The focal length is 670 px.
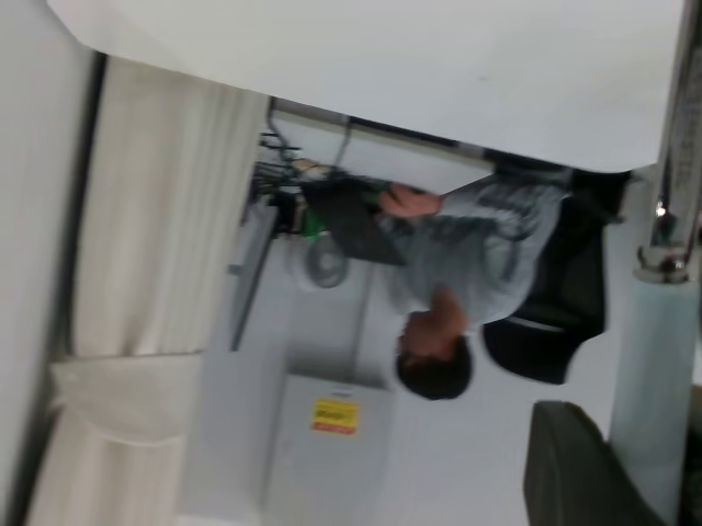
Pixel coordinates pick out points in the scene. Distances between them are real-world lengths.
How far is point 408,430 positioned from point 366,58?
2296 mm

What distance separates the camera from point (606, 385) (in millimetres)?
2679

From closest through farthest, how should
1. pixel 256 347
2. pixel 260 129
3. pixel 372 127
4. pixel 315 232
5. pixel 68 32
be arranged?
1. pixel 68 32
2. pixel 260 129
3. pixel 372 127
4. pixel 315 232
5. pixel 256 347

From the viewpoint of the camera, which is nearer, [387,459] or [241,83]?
[241,83]

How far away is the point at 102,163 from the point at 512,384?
2255 millimetres

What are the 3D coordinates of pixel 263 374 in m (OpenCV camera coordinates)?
(-0.322, 0.417, 2.632)

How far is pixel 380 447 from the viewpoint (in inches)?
104.60

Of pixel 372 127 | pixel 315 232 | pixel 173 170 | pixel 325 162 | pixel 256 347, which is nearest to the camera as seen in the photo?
pixel 173 170

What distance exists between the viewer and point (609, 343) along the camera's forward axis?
2675 millimetres

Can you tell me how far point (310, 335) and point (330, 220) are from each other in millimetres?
1015

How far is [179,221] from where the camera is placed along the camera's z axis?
728 millimetres

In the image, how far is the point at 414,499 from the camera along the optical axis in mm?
2676

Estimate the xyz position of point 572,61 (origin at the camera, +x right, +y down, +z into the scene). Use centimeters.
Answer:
(15.4, -14.1, 45.7)

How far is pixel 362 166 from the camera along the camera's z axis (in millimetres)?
1339

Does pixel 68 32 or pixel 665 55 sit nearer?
pixel 665 55

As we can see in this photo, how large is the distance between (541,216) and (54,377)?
123.9cm

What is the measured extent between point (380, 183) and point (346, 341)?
124.9 cm

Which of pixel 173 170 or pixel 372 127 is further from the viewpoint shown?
pixel 372 127

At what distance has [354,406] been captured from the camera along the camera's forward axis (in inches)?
104.25

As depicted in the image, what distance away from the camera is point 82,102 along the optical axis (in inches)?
27.35

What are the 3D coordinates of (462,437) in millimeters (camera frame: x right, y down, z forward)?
(467, 678, 2680)

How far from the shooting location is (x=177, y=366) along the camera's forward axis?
76.4cm

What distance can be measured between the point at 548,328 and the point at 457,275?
661mm
